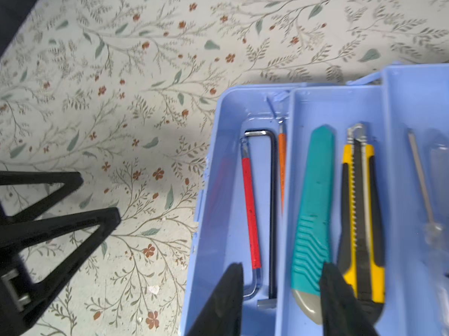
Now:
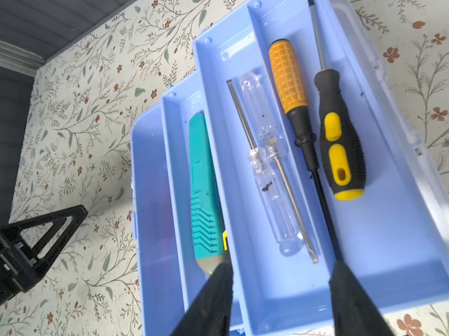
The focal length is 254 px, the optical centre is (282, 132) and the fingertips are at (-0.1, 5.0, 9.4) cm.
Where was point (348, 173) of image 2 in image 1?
out of view
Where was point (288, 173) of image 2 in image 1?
out of view
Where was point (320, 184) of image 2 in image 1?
out of view
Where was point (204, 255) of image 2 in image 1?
[307, 289]
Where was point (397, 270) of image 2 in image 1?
out of view
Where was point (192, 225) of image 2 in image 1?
[295, 248]
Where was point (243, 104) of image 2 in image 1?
[422, 163]
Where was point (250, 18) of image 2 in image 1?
out of view
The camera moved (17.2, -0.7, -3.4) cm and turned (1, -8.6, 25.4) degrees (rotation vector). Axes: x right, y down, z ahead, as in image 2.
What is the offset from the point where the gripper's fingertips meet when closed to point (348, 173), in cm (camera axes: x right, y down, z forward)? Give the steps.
In image 1: out of view, so can't triangulate
Depth: about 14.7 cm
Right of the camera: about 3.8 cm
Down from the camera: about 2.2 cm
From the fingertips = (right, down, depth) - fingertips = (3.8, 2.2, 14.7) - (-0.1, 5.0, 9.4) = (3.9, -2.8, 5.3) cm
Would the fingertips close on that exact spot? no
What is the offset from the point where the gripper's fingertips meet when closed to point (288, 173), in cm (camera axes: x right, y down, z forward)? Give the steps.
In image 1: out of view, so can't triangulate
Depth: about 18.1 cm
Right of the camera = (x - centre x) * depth / focal length = (288 - 282) * 18.1 / 254 = 0.4 cm
Down from the camera = (y - centre y) * depth / focal length = (173 - 132) * 18.1 / 254 = 2.9 cm
From the fingertips = (right, down, depth) - fingertips = (0.4, 2.9, 18.1) - (-0.1, 5.0, 9.4) = (0.5, -2.1, 8.7) cm
Would the fingertips close on that exact spot? no
